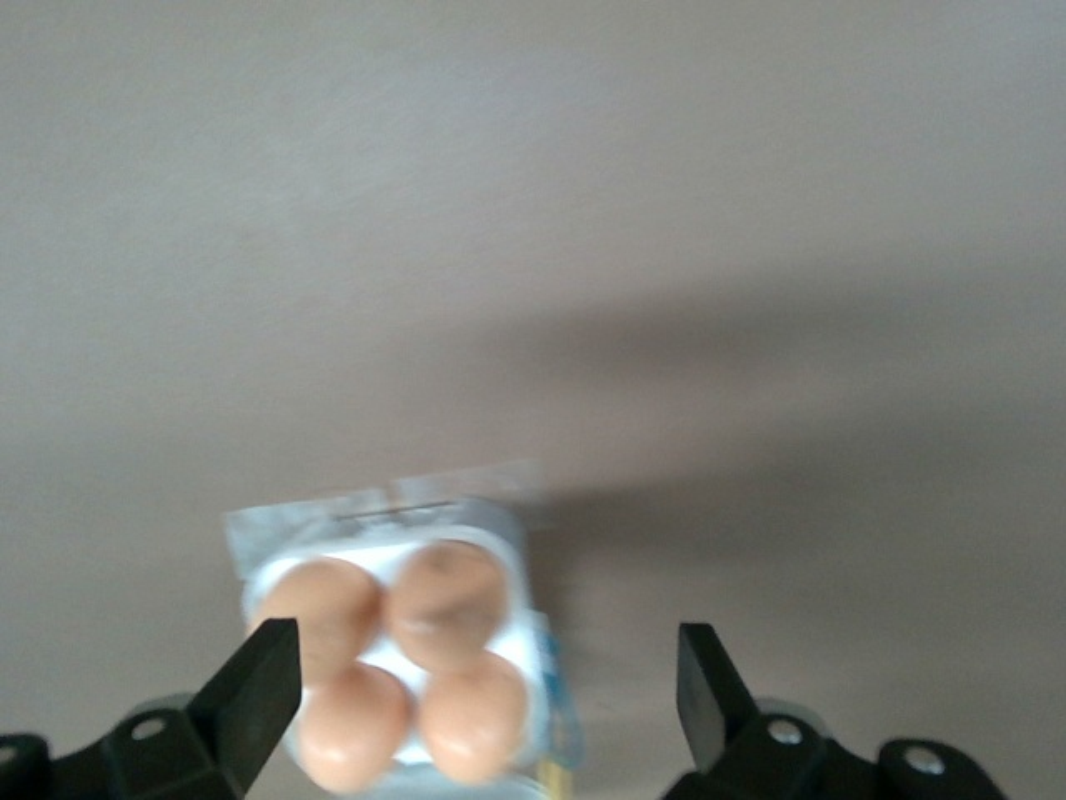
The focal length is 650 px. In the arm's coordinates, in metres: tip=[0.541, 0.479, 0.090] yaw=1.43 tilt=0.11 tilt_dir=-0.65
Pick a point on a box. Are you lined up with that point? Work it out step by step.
Box: pixel (400, 659)
Spot straight below the gripper: (519, 503)
Offset right in the image ≈ -0.041 m
Offset up in the image ≈ -0.045 m
Image right, in the arm's axes = (cos(yaw), sin(yaw)) = (cos(1.43), sin(1.43)) = (0.140, 0.990)
Image up, in the arm's axes = (-sin(yaw), cos(yaw)) = (-0.990, 0.140)
Move = offset right × image right + offset up × image up = -0.041 × (0.140, 0.990) + (-0.045) × (-0.990, 0.140) = (0.039, -0.047) m
Goal = tip + move = (0.541, 0.479) + (0.039, -0.047) = (0.580, 0.432) m
Distance to move = √(0.039² + (-0.047)²) = 0.061 m
Lined up (within 0.02 m)? 0.061 ≥ 0.02, so no
